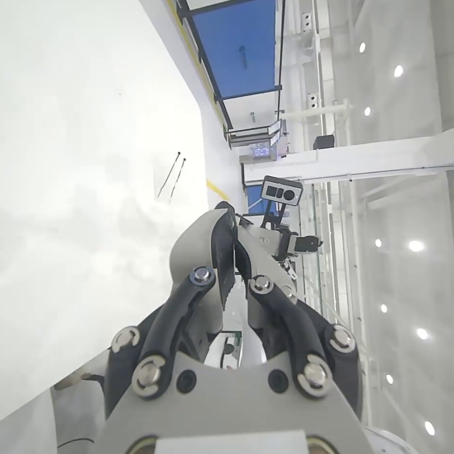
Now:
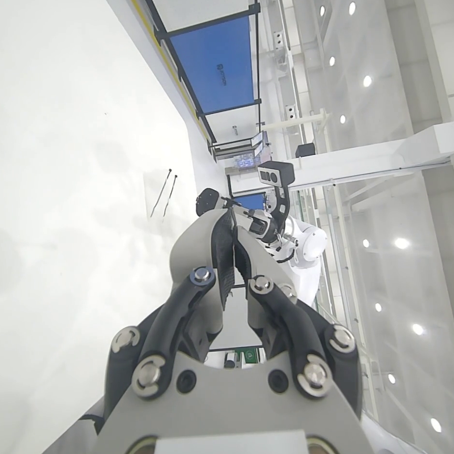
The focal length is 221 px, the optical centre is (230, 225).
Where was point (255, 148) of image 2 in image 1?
[272, 137]
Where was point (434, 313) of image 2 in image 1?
[441, 319]
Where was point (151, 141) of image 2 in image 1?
[162, 124]
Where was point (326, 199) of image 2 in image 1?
[341, 194]
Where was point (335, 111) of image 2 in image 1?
[360, 102]
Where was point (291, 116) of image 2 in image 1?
[312, 105]
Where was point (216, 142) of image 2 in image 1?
[233, 128]
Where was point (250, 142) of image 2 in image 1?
[267, 130]
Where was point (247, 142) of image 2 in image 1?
[264, 130]
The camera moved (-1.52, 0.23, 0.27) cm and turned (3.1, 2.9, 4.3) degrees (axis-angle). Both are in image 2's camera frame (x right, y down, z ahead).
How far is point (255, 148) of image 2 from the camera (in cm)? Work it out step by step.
Same point in image 1: (272, 137)
Lens distortion: small
Without the rotation = (272, 137) rotated by (-3.1, -2.9, -4.3) degrees = (254, 149)
Parallax in x = 254 − 255 = -1 px, too small to triangulate
Estimated depth ≈ 401.0 cm
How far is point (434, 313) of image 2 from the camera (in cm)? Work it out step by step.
Same point in image 1: (441, 319)
Lens distortion: too large to triangulate
Estimated depth ≈ 283.7 cm
